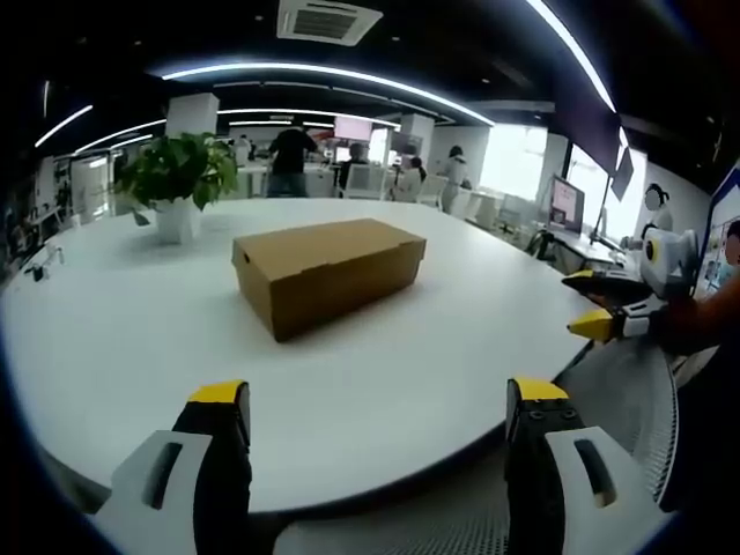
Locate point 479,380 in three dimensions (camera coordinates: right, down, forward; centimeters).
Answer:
(12.6, 13.4, 27.0)

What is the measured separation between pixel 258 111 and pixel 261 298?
6876 mm

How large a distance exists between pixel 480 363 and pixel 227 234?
0.683 meters

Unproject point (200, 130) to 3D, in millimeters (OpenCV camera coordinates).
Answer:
(-3931, -3185, 3541)

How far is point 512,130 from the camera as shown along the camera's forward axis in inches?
168.97

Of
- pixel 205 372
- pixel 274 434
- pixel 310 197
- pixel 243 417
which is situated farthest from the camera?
pixel 310 197

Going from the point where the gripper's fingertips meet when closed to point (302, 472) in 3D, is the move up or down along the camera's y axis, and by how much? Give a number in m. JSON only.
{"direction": "down", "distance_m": 0.115}

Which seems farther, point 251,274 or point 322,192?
point 322,192

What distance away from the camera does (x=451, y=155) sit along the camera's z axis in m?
3.470

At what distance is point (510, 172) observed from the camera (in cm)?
449.9

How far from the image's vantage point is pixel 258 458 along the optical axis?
0.481 ft

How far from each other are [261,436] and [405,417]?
0.142 meters

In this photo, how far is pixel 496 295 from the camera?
486mm

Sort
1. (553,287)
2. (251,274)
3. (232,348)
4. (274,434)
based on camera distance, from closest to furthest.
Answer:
(274,434) < (232,348) < (251,274) < (553,287)

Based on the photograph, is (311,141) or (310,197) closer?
(311,141)

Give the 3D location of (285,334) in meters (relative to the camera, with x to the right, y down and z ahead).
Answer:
(-0.120, 0.076, 0.288)

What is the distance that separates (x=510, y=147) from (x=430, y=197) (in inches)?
122.80

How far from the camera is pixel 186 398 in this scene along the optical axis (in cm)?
17.1

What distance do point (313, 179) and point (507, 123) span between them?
4771 millimetres

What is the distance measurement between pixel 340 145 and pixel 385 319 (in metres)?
3.742

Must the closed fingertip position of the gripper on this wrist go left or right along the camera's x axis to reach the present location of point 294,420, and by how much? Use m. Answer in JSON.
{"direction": "left", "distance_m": 0.079}

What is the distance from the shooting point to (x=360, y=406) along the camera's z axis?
223 mm

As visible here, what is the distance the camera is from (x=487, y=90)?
3.416m

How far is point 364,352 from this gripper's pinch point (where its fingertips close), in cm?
18.0

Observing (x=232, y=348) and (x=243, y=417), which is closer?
(x=243, y=417)

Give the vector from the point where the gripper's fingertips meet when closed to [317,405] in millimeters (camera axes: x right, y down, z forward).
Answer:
(-60, 80, 91)

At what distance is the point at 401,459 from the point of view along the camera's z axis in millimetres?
172
